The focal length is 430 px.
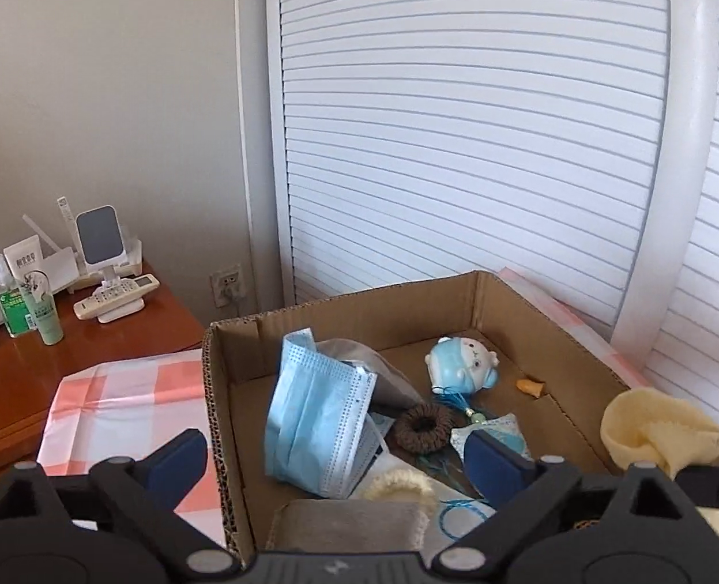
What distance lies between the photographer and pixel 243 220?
953 millimetres

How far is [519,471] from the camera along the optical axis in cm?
10.1

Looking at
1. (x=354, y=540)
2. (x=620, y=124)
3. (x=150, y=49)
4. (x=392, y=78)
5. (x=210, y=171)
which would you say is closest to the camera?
(x=354, y=540)

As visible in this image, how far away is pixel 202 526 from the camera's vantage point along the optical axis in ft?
0.771

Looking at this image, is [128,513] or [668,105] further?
[668,105]

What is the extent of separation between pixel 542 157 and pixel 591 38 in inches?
6.40

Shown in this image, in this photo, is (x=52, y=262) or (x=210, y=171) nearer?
(x=52, y=262)

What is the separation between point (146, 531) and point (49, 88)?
836mm

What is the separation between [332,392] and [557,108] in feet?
1.323

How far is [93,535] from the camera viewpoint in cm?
5.5

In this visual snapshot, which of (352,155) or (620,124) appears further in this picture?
(352,155)

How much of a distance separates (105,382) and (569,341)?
1.324 feet

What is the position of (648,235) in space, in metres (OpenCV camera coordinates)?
(0.289, -0.063, 0.356)

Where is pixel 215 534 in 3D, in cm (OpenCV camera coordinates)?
(-9.1, 15.3, 23.1)

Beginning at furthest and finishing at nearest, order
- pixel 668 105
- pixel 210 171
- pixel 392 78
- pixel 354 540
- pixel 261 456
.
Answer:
pixel 210 171 → pixel 392 78 → pixel 668 105 → pixel 261 456 → pixel 354 540

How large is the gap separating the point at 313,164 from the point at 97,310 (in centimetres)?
48.5

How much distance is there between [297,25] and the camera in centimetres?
70.3

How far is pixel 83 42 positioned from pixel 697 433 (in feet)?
3.055

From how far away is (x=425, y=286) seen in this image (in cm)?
37.2

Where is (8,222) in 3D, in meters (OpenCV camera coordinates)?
(-0.649, -0.150, 0.598)

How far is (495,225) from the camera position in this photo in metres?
0.552

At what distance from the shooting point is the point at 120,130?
693mm

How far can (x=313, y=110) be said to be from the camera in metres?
0.761
